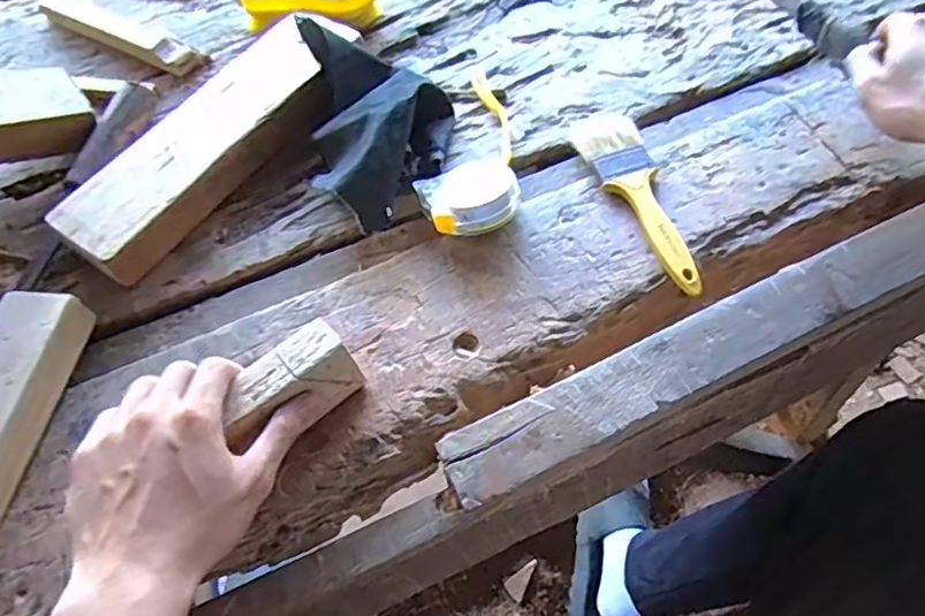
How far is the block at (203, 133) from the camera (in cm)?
53.7
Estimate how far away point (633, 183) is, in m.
0.504
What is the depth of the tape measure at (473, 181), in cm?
53.5
